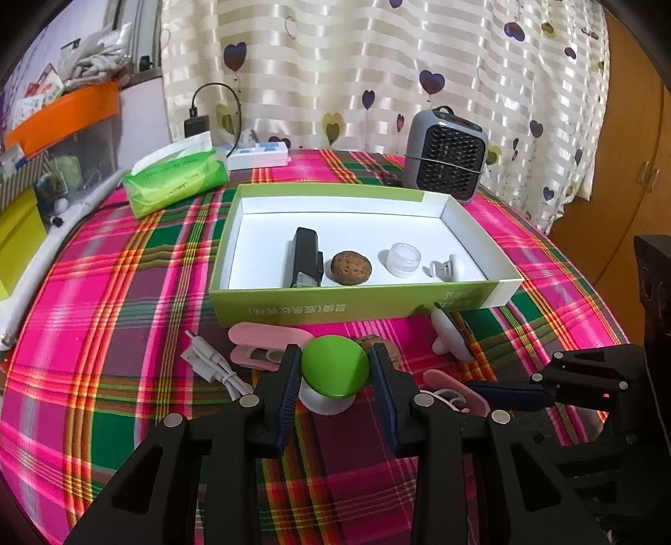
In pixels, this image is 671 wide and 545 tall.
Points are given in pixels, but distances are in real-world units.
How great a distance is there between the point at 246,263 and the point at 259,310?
0.225 feet

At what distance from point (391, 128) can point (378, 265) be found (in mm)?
459

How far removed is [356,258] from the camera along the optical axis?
0.18 metres

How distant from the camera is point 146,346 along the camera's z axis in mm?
136

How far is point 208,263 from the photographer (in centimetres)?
20.0

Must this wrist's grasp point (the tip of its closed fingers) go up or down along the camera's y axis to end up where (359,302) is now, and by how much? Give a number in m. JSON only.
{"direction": "up", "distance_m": 0.024}

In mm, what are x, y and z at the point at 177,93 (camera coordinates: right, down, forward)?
(-306, -371, 325)

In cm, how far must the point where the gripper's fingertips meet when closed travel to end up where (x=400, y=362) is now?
5.1

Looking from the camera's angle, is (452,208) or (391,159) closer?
(452,208)

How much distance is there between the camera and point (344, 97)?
0.43 meters

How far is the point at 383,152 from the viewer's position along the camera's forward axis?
54.7 centimetres

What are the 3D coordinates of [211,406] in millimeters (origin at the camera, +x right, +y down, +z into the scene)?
(-68, 67, 119)

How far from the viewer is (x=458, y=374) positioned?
152mm

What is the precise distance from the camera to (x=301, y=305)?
0.496 ft

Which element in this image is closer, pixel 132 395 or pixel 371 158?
pixel 132 395

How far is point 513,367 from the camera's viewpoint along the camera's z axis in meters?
0.16

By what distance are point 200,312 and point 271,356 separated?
0.07m

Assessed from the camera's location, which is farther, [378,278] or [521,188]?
[521,188]

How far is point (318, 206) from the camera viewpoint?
263 millimetres

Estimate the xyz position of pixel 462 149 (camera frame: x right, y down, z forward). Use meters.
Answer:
(0.171, -0.183, 0.283)

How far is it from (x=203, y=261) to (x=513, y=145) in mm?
859

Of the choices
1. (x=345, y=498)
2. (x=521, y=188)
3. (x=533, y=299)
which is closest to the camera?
(x=345, y=498)

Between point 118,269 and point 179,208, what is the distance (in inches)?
4.44

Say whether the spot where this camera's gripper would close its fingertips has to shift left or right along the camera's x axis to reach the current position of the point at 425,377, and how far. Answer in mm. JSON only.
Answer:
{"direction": "right", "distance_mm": 52}

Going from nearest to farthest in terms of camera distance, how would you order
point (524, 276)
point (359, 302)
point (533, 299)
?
point (359, 302)
point (533, 299)
point (524, 276)

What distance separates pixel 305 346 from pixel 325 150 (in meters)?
0.48

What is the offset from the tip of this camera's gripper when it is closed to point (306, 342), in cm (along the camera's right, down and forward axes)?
(-1.4, -0.5, 0.1)
